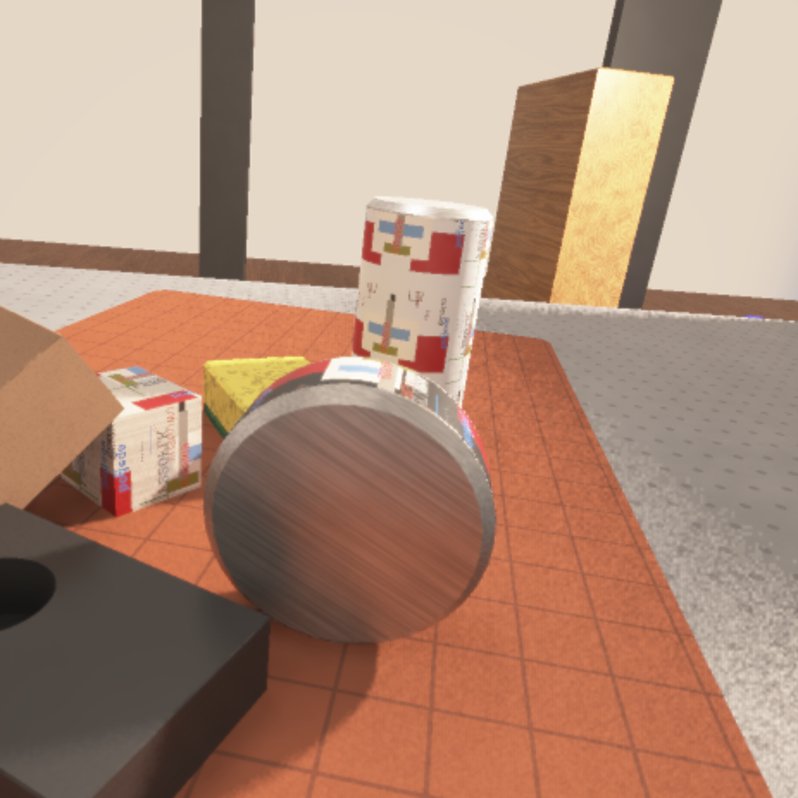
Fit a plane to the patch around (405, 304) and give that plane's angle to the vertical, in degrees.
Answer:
0
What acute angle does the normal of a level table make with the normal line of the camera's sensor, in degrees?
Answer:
70
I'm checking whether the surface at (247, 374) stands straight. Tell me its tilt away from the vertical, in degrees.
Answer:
90
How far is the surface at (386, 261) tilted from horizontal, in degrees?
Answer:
90
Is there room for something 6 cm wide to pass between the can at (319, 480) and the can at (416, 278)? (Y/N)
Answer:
Y
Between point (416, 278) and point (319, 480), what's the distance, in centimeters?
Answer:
17
